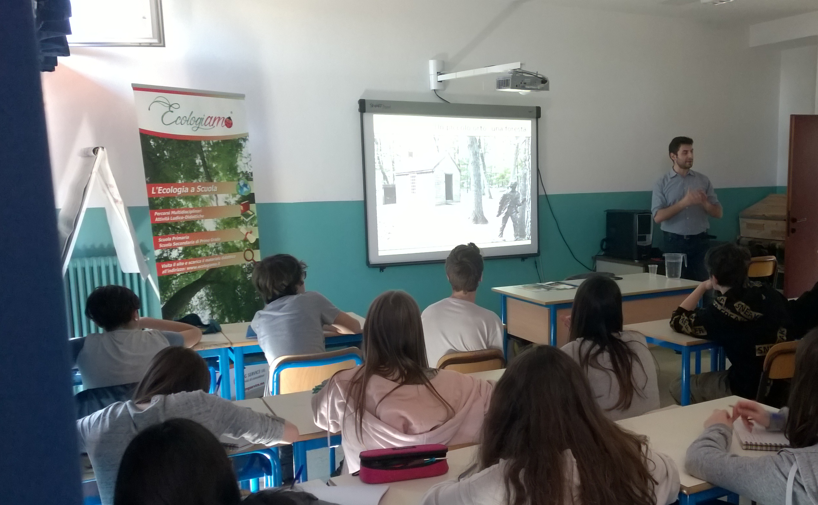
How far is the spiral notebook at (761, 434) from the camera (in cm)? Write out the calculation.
Endpoints: (734, 431), (789, 444)
Actual size ≈ 16.1 cm
Size in the image = √((789 − 734)² + (444 − 431)²) = 57 px
Focal length ≈ 590 px
Depth = focal length × actual size ÷ size in the image = 590 × 16.1 ÷ 57 = 166.6 cm
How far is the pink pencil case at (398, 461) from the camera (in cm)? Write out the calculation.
Endpoints: (359, 468), (445, 459)
Actual size ≈ 22.5 cm
Size in the image = √((445 − 359)² + (468 − 459)²) = 86 px
Depth = focal length × actual size ÷ size in the image = 590 × 22.5 ÷ 86 = 154.4 cm
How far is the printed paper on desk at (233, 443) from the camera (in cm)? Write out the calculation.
Endpoints: (219, 439), (253, 444)
Actual size ≈ 11.0 cm
Size in the image = √((253 − 219)² + (444 − 439)²) = 34 px
Depth = focal length × actual size ÷ size in the image = 590 × 11.0 ÷ 34 = 190.9 cm
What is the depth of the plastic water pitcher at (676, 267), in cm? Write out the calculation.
Endpoints: (674, 253), (674, 278)
Actual size ≈ 19.0 cm
Size in the image = 278 − 253 = 25 px
Depth = focal length × actual size ÷ size in the image = 590 × 19.0 ÷ 25 = 448.4 cm
